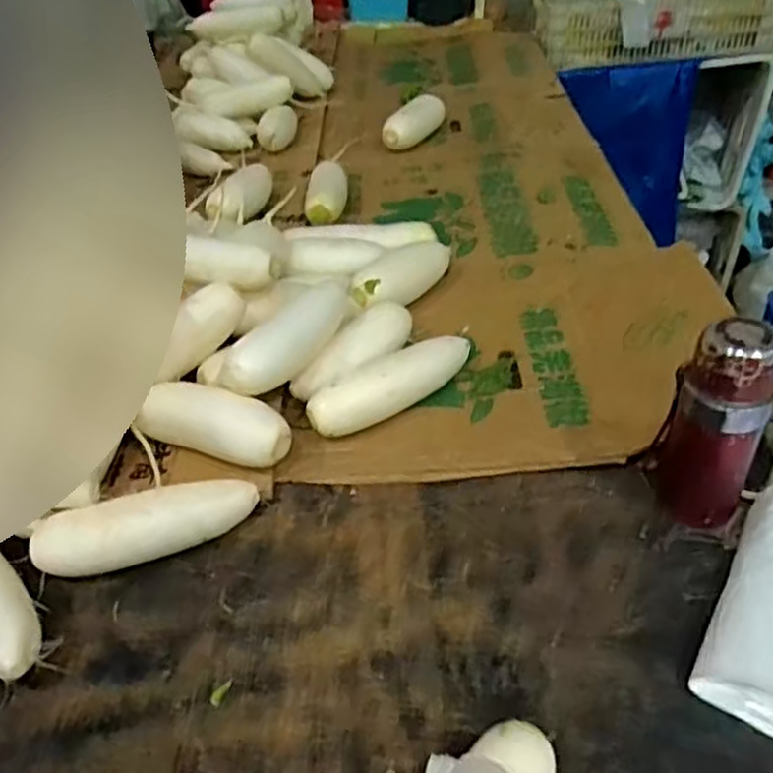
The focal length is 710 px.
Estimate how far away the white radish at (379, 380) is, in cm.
77.4
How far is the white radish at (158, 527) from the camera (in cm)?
64.1
